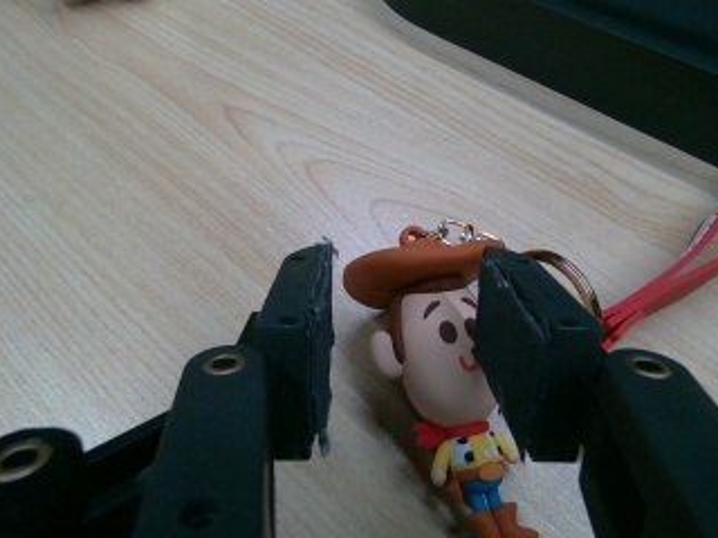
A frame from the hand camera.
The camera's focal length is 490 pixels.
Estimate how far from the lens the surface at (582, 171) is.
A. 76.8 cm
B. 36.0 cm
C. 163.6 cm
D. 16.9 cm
D
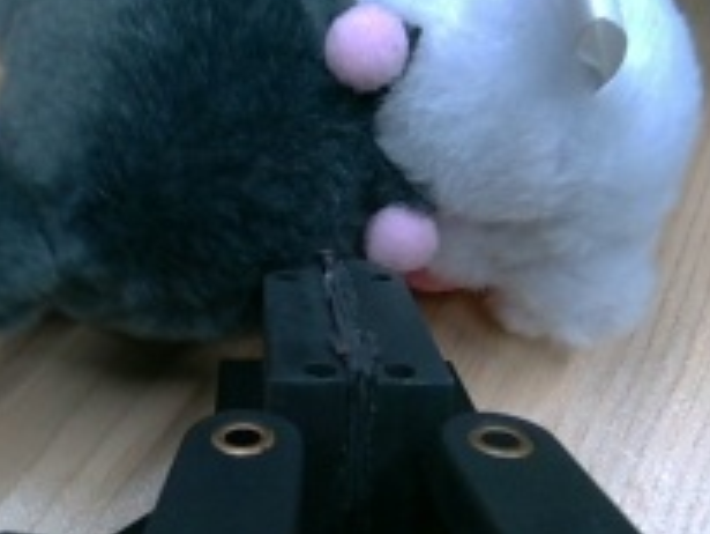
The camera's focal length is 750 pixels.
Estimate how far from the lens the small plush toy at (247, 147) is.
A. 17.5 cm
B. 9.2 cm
B
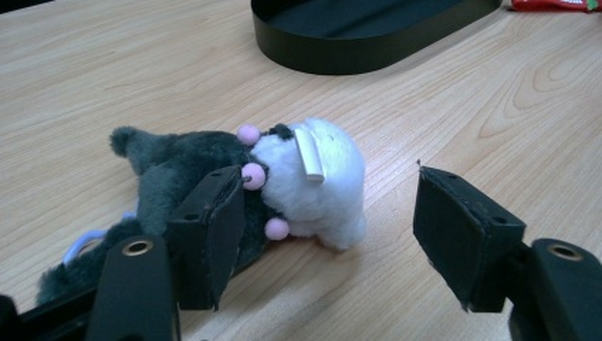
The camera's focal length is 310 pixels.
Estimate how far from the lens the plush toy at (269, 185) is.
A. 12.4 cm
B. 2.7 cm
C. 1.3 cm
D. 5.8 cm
A
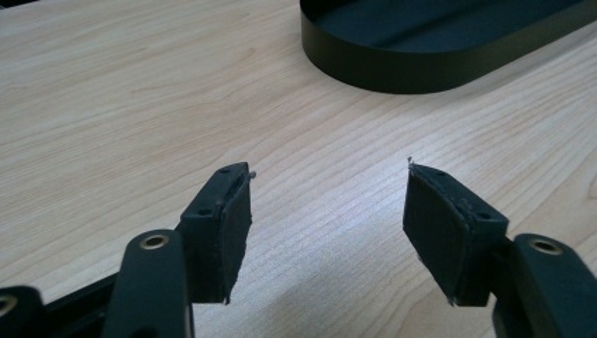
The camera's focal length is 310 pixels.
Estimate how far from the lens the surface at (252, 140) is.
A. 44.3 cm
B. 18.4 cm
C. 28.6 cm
B
